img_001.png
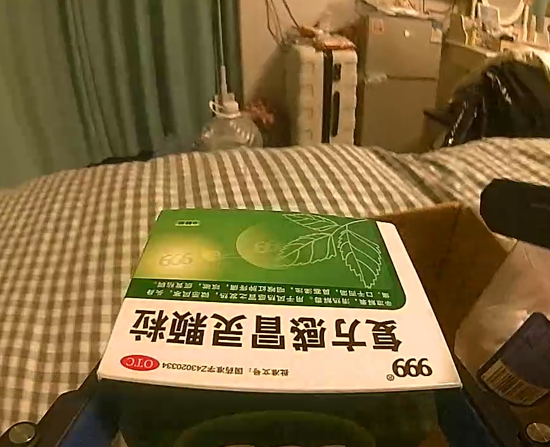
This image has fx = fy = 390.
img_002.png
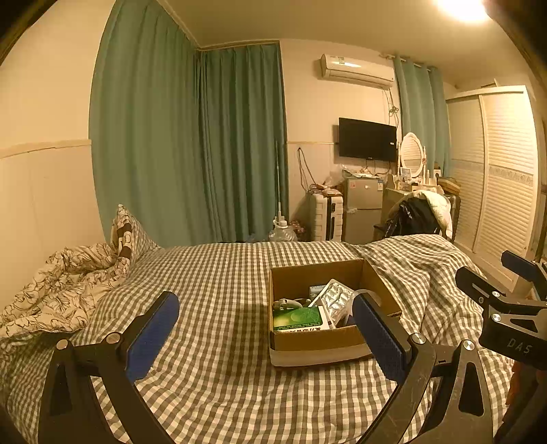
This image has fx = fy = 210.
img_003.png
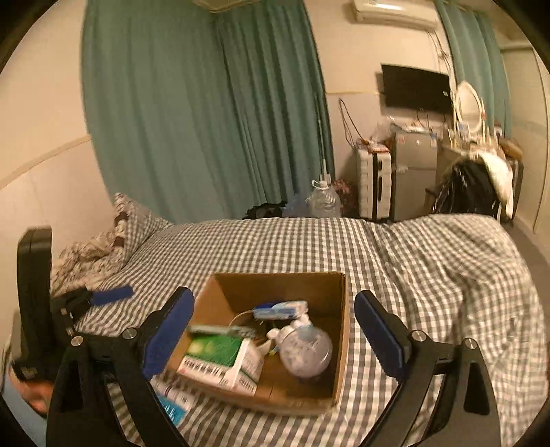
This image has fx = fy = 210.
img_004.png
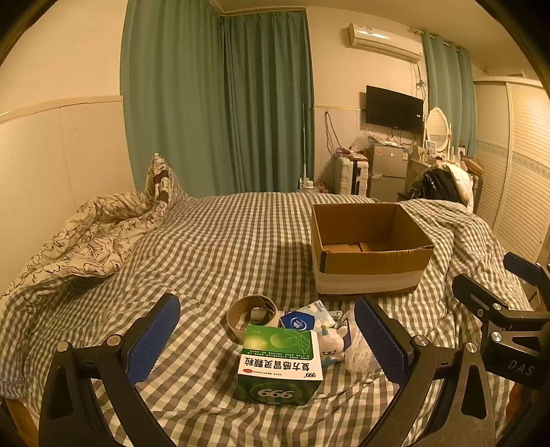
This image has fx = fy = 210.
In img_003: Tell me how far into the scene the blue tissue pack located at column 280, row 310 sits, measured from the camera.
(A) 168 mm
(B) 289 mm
B
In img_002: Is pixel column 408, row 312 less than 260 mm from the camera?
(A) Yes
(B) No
B
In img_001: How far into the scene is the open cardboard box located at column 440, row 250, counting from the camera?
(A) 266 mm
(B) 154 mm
A
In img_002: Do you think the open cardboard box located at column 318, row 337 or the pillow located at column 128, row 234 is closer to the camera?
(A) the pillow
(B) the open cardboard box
B
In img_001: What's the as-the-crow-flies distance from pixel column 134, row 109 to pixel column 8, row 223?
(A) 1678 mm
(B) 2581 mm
A
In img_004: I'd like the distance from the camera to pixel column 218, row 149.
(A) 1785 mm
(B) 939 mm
A
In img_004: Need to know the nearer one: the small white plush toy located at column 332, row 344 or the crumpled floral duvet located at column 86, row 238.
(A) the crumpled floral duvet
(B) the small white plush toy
B
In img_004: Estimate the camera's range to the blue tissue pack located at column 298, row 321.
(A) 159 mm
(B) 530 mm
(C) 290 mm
C
